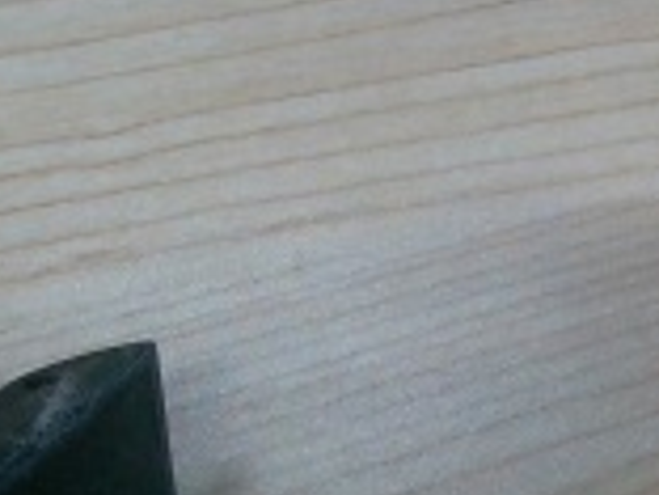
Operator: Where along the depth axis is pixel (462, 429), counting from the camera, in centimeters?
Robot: 10.0 centimeters
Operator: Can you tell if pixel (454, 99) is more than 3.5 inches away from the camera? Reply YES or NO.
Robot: YES
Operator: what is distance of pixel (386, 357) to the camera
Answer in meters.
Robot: 0.107 meters
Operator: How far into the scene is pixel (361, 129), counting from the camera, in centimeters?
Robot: 12.4 centimeters
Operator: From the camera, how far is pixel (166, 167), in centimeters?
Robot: 12.7 centimeters
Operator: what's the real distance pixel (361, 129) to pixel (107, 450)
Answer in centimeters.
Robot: 6.0 centimeters
